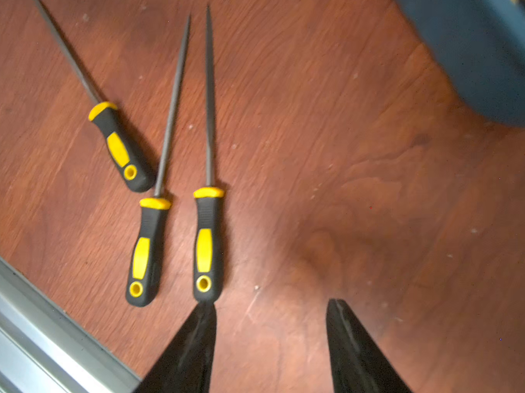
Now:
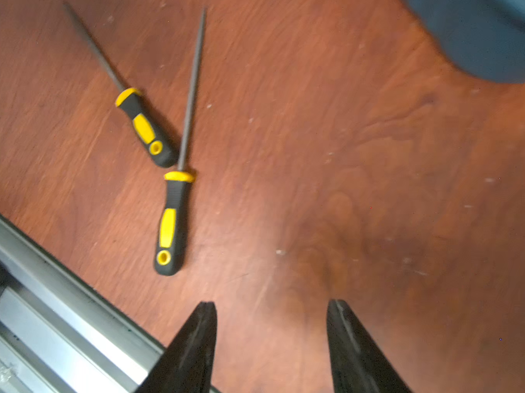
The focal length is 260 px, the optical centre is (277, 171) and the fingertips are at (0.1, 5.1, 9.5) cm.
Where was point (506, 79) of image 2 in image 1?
[506, 122]
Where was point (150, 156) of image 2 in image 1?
[124, 180]
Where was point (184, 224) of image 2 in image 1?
[159, 253]
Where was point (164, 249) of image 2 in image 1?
[137, 281]
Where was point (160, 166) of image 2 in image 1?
[135, 191]
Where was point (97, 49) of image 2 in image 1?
[69, 52]
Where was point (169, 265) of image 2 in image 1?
[141, 297]
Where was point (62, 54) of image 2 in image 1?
[30, 54]
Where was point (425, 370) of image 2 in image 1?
out of view
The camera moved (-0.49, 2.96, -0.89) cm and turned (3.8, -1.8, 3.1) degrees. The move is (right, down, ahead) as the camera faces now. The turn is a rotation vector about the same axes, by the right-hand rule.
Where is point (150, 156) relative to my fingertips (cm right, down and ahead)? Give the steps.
Match in image 1: (124, 180)
Lens distortion: small
Corrected for the turn = (124, 180) rotated by (-3.8, 1.8, -3.1) degrees = (135, 205)
Disparity in y = 205 - 156 = 49 px
Pixels from centre = 205 - 171 = 34 px
Depth = (focal length * move down - pixels from centre * move ahead) / disparity = (260 * 2.96 - 34 * (-0.89)) / 49 = (769.6 - (-30.26)) / 49 = 799.86 / 49 = 16.3 cm
Right of the camera = (x - centre x) * depth / focal length = (150 - 277) * 16.3 / 260 = -8.0 cm
Down from the camera = (y - centre y) * depth / focal length = (156 - 171) * 16.3 / 260 = -0.9 cm
Offset = (right, down, depth) - fingertips = (-8.0, -0.9, 16.3) - (0.1, 5.1, 9.5) = (-8.1, -6.0, 6.8) cm
Between the fingers? no
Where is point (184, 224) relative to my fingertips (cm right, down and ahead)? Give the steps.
Match in image 1: (159, 253)
Lens distortion: small
Corrected for the turn = (159, 253) rotated by (-3.8, 1.8, -3.1) degrees = (171, 277)
Disparity in y = 277 - 224 = 53 px
Pixels from centre = 277 - 171 = 106 px
Depth = (focal length * move down - pixels from centre * move ahead) / disparity = (260 * 2.96 - 106 * (-0.89)) / 53 = (769.6 - (-94.34)) / 53 = 863.94 / 53 = 16.3 cm
Right of the camera ~ -5.8 cm
Down from the camera ~ 3.1 cm
Offset = (right, down, depth) - fingertips = (-5.8, 3.1, 16.3) - (0.1, 5.1, 9.5) = (-5.9, -2.0, 6.8) cm
Between the fingers? no
